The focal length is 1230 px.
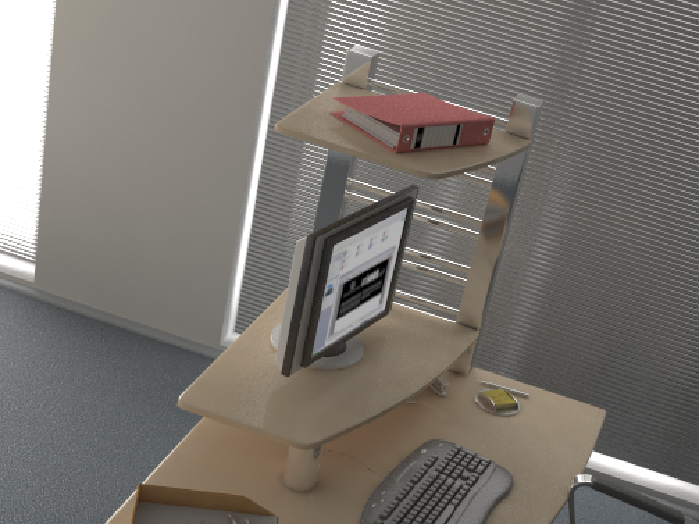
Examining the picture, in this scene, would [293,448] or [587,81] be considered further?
[587,81]

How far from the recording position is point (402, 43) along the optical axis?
427 centimetres

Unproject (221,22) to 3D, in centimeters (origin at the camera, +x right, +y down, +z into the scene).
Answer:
(-44, -82, 438)

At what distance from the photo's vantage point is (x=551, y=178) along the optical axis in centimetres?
426

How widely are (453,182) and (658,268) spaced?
0.78m

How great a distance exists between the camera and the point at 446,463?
310 centimetres

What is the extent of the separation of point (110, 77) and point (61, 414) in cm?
123

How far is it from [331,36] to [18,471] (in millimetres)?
1785

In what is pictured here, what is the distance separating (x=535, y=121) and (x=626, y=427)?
5.47 ft

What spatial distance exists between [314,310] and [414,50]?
158cm

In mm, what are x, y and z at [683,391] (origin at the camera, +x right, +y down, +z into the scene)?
(1211, 468, 4378)

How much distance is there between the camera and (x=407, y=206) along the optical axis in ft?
10.5

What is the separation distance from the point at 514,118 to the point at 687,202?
1128mm

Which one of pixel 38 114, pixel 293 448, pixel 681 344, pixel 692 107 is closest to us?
pixel 293 448

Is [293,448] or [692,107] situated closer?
[293,448]

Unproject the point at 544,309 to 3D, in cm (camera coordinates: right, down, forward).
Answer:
(71, 17, 444)

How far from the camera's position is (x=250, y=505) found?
2690 mm

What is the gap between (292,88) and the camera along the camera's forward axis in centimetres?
446

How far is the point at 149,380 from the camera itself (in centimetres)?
463

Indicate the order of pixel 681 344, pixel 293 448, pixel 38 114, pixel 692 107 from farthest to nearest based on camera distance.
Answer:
pixel 38 114 > pixel 681 344 > pixel 692 107 > pixel 293 448

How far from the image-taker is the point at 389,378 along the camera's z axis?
3172 millimetres

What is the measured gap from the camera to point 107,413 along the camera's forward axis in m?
4.39
